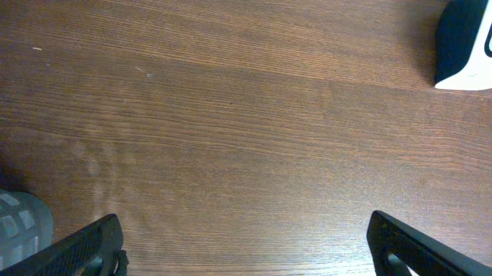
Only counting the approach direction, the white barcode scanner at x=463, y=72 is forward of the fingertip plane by 232 mm.
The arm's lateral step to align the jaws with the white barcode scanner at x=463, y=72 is 261 mm to the right.
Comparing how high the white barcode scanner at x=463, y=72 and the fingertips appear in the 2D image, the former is higher.
